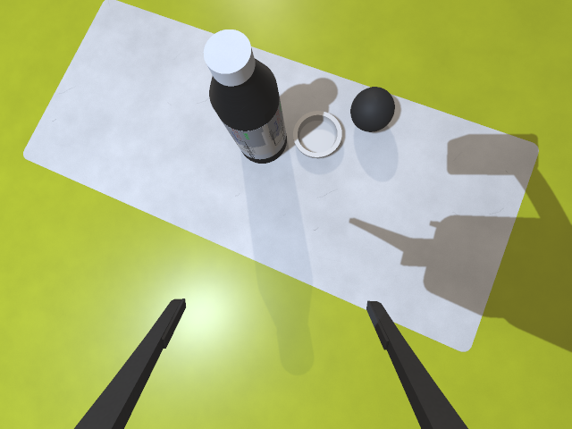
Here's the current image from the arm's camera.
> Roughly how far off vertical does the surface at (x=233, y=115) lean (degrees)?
26
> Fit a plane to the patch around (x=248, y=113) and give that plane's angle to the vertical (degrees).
26
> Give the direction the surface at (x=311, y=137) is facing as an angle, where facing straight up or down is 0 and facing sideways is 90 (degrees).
0
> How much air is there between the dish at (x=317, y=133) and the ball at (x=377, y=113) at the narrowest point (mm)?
13
